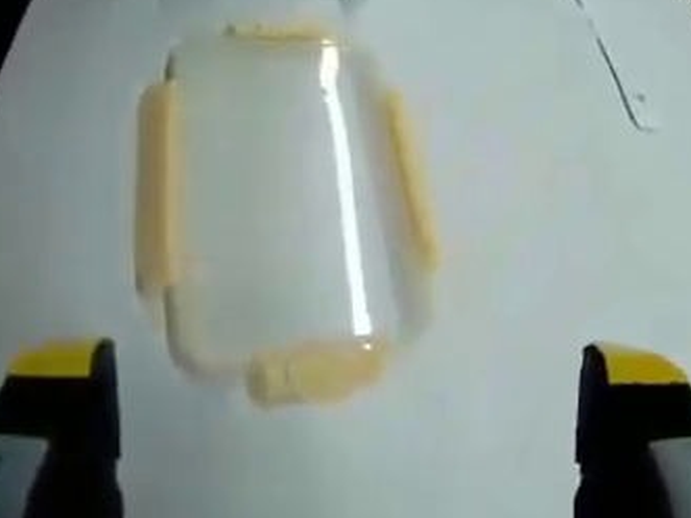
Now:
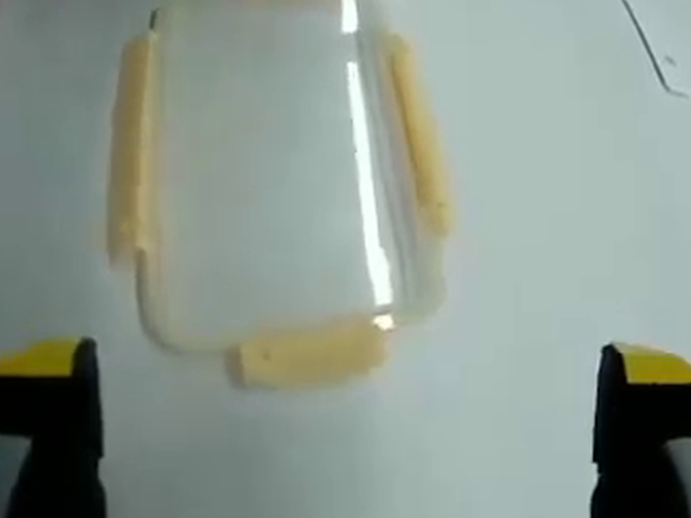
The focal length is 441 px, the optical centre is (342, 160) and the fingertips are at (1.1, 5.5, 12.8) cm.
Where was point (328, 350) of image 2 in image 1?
[331, 370]
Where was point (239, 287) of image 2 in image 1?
[253, 315]
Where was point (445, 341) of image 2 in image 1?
[436, 361]
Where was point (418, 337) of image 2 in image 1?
[411, 357]
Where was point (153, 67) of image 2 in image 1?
[173, 117]
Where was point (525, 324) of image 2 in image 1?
[505, 343]
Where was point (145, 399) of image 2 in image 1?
[167, 416]
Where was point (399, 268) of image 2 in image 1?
[393, 296]
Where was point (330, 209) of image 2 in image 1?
[329, 243]
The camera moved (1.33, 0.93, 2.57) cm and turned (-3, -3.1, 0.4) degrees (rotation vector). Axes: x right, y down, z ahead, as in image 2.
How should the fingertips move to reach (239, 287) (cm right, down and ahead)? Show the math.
Match in image 1: (253, 315)
Lens distortion: small
Without the rotation = (253, 315) rotated by (3, 3.1, -0.4) degrees = (280, 289)
Disparity in x = 280 - 239 = 41 px
Pixels from centre = 280 - 342 = -62 px
Depth = (focal length * move right - pixels from centre * move ahead) / disparity = (441 * 1.33 - (-62) * 2.57) / 41 = (586.53 - (-159.34)) / 41 = 745.87 / 41 = 18.2 cm
Right of the camera ≈ -4.5 cm
Down from the camera ≈ 5.5 cm
Offset = (right, down, depth) - fingertips = (-4.5, 5.5, 18.2) - (1.1, 5.5, 12.8) = (-5.6, 0.0, 5.4) cm
If I closed now, would that point be between the fingertips? no
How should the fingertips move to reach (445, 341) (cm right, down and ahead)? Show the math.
Match in image 1: (436, 361)
Lens distortion: too large to triangulate
Depth by eye ≈ 19.7 cm
Right of the camera ≈ 5.0 cm
Down from the camera ≈ 8.8 cm
Offset = (right, down, depth) - fingertips = (5.0, 8.8, 19.7) - (1.1, 5.5, 12.8) = (3.9, 3.3, 6.9) cm
If I closed now, would that point be between the fingertips? no
